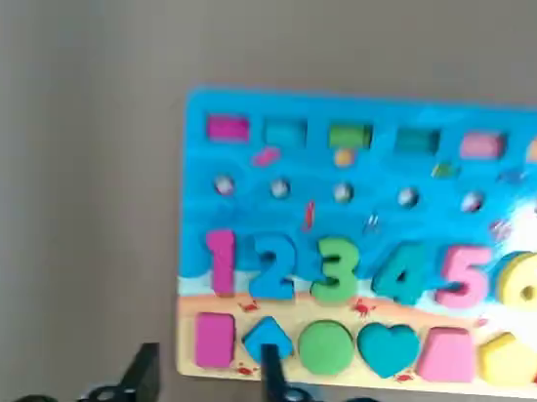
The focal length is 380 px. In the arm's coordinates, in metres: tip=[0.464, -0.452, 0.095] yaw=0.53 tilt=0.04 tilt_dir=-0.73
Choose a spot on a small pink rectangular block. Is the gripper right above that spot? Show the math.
Small pink rectangular block: at (215, 331)
Spot straight below the gripper: (218, 298)
Offset right in the image ~ -0.001 m
Offset up in the image ~ -0.020 m
Image right, in the arm's axes = (cos(yaw), sin(yaw)) = (cos(0.53), sin(0.53)) = (0.863, 0.506)
Image up, in the arm's axes = (-sin(yaw), cos(yaw)) = (-0.506, 0.863)
Move = offset right * image right + offset up * image up = -0.001 * (0.863, 0.506) + (-0.020) * (-0.506, 0.863) = (0.009, -0.018) m
Goal = tip + move = (0.464, -0.452) + (0.009, -0.018) = (0.473, -0.470) m
Distance to move = sqrt(0.009**2 + (-0.018)**2) = 0.02012 m
Lined up (within 0.02 m)? 0.02012 >= 0.02, so no
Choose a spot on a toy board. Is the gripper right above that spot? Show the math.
Toy board: at (360, 236)
Spot straight below the gripper: (218, 298)
Offset right in the image ~ 0.086 m
Offset up in the image ~ 0.040 m
Image right, in the arm's axes = (cos(yaw), sin(yaw)) = (cos(0.53), sin(0.53)) = (0.863, 0.506)
Image up, in the arm's axes = (-sin(yaw), cos(yaw)) = (-0.506, 0.863)
Move = offset right * image right + offset up * image up = 0.086 * (0.863, 0.506) + 0.040 * (-0.506, 0.863) = (0.054, 0.078) m
Goal = tip + move = (0.464, -0.452) + (0.054, 0.078) = (0.518, -0.374) m
Distance to move = sqrt(0.054**2 + 0.078**2) = 0.095 m
Lined up (within 0.02 m)? 0.095 >= 0.02, so no
